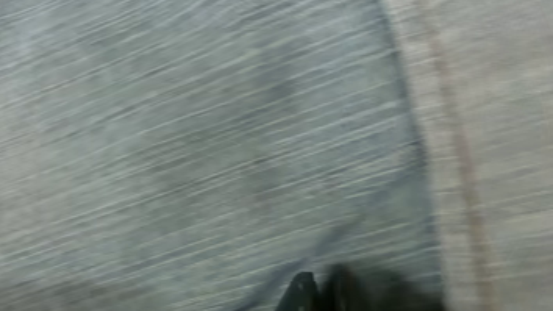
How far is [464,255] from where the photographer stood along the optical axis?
0.298ft

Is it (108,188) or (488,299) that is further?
(108,188)

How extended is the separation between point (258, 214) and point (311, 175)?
0.014 m

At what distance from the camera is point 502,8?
8.8 cm

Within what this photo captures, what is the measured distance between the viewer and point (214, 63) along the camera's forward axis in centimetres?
10.7

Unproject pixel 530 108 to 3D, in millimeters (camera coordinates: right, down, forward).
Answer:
(46, -8, 88)

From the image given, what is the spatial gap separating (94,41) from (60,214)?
3.9cm

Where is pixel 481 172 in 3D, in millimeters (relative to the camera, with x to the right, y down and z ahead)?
(38, 3, 90)

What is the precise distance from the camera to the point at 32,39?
0.397 ft

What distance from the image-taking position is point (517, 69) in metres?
0.088

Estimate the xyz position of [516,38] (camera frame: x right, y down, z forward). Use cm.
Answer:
(4.4, -2.2, 8.8)

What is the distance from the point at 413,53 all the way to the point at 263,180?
39 mm

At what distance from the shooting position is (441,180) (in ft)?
0.300

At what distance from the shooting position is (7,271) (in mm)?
125

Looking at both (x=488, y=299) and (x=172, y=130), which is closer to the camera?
(x=488, y=299)

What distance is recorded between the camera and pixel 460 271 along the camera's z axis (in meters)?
0.091

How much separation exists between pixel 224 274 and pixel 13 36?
2.90 inches

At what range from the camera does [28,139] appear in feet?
0.401

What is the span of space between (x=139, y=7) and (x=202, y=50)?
0.018 m

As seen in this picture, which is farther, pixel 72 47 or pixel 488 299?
pixel 72 47
